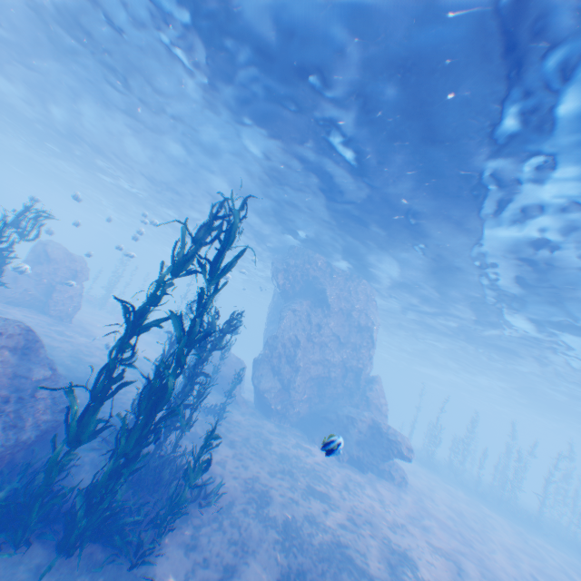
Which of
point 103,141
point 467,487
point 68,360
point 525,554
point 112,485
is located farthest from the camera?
point 467,487

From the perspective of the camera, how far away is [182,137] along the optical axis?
53.3 ft

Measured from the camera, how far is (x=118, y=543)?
6.58 metres

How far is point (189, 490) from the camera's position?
8.96 meters

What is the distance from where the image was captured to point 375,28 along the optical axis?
7.35 metres

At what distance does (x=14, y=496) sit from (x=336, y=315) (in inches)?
754

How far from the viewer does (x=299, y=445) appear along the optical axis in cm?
1694

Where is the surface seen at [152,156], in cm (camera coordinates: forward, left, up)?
(2023, 958, 933)

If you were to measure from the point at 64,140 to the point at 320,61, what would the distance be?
26.7m

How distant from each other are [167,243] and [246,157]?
4082 cm

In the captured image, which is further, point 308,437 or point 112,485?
point 308,437

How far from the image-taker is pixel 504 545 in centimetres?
1631

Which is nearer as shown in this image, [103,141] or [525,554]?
[525,554]

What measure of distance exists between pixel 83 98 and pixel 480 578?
29.9m

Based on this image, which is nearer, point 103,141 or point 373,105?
point 373,105

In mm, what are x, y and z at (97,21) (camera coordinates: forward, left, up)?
(11102, 7372, 10286)

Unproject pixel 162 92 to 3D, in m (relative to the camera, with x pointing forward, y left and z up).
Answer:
(13.30, 5.84, 9.08)

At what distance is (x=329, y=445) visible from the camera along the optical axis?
5.79 meters

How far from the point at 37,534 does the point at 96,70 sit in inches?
710

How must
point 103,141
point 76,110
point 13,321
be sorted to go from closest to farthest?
point 13,321 < point 76,110 < point 103,141

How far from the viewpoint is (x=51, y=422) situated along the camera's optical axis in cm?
827

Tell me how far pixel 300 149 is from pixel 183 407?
443 inches

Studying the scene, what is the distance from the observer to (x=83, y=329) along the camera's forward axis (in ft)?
65.8
